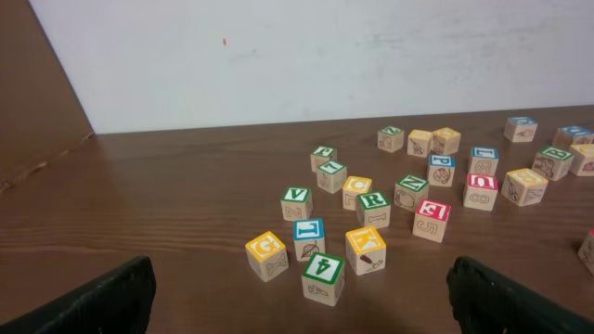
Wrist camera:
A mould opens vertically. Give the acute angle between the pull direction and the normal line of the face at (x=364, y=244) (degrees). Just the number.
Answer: 2
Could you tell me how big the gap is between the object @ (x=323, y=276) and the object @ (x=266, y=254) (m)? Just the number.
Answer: 0.03
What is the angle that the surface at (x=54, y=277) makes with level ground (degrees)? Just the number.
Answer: 0
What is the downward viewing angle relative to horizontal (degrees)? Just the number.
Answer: 31
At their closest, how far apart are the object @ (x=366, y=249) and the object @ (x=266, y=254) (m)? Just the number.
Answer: 0.06
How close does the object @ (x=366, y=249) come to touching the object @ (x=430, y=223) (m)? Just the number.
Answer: 0.05
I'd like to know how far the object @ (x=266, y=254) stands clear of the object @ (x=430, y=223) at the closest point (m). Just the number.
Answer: 0.14
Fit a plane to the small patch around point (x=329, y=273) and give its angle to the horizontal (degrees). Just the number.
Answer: 1
